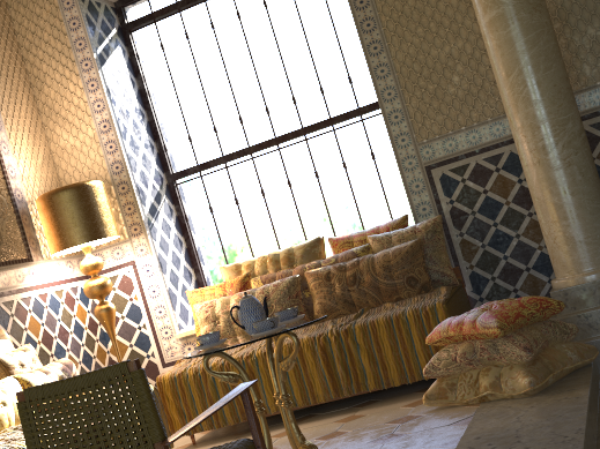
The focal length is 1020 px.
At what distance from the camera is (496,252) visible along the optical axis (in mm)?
10058

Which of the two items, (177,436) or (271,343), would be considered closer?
(177,436)

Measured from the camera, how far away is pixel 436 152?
10.2m

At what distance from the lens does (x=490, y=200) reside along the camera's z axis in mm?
10056

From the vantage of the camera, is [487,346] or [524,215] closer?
[487,346]

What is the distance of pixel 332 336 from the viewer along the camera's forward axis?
9.17m

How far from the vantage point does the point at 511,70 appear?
29.7 feet

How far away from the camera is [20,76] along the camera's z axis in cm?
1121

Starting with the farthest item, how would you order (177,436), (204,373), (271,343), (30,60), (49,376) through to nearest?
(30,60)
(204,373)
(49,376)
(271,343)
(177,436)

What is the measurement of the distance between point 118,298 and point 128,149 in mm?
1659

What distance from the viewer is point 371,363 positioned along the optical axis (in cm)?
906

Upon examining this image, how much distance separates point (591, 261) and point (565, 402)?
7.40 feet

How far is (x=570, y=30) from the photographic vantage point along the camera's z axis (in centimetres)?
979

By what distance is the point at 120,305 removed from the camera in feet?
36.8

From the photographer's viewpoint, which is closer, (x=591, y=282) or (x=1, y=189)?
(x=591, y=282)

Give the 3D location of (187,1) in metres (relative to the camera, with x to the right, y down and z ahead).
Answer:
(-1.29, -2.56, 11.83)

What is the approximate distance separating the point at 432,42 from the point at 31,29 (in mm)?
4456

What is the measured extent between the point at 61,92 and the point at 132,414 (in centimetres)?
777

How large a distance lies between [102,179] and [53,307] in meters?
1.60

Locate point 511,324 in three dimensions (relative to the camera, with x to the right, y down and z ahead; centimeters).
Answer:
(154, 74, 768)

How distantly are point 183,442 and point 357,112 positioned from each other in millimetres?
4039

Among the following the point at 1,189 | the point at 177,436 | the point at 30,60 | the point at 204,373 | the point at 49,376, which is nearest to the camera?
the point at 177,436

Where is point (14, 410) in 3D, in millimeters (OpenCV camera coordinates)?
(-2266, 1478, 7902)
